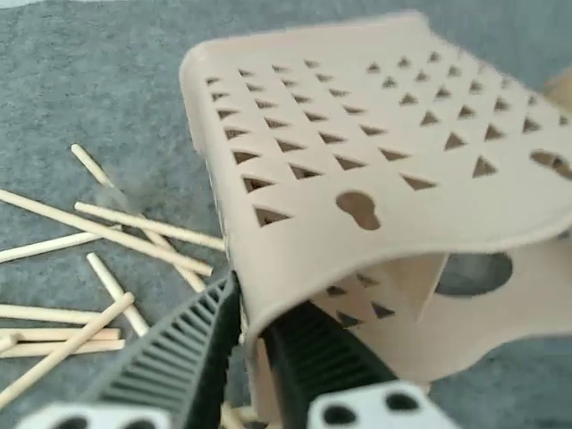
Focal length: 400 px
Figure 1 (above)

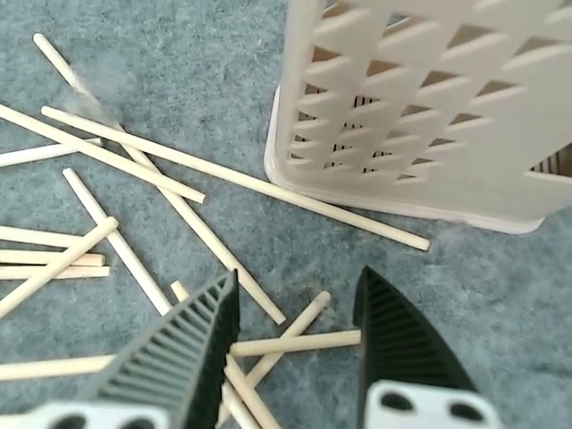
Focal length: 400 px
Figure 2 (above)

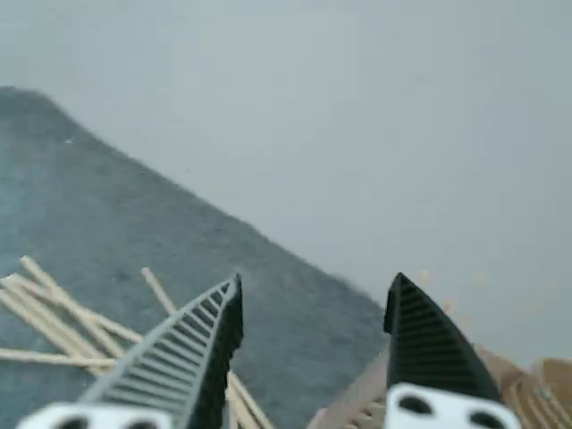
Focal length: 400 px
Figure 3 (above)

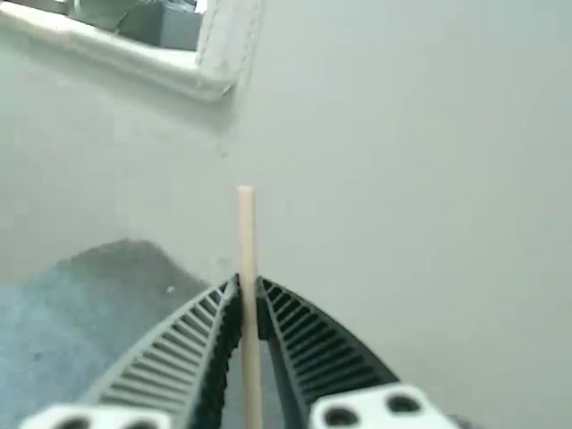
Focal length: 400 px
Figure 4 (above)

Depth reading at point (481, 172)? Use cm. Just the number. 43.9
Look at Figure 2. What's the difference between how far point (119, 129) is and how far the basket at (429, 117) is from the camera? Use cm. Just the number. 7.7
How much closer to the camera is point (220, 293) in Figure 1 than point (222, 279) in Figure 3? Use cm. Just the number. 36.8
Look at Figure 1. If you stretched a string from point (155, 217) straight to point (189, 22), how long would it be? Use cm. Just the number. 20.1
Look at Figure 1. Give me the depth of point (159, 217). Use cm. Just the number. 24.3
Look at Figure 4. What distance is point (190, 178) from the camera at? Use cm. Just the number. 65.2
